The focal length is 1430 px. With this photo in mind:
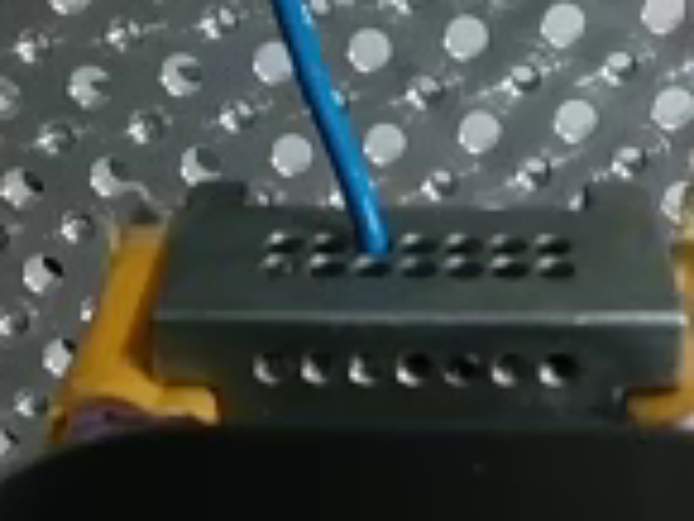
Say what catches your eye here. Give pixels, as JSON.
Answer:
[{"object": "connector", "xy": [404, 260]}]

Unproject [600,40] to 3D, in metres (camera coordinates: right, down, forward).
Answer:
(0.051, -0.044, 0.285)

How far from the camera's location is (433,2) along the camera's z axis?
11.30 inches

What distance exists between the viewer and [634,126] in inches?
11.42

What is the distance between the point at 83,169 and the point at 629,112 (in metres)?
0.116

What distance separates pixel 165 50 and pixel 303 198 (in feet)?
0.139

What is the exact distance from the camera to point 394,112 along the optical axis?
11.64 inches

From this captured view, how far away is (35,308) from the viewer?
0.321 metres

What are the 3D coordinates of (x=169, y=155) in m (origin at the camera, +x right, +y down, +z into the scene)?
(-0.038, -0.022, 0.305)

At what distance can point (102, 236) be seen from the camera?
314 millimetres

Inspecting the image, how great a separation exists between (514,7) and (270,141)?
0.058 m

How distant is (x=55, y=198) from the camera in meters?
0.312

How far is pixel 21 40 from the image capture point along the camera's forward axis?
301 mm

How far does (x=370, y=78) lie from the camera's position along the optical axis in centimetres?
29.4
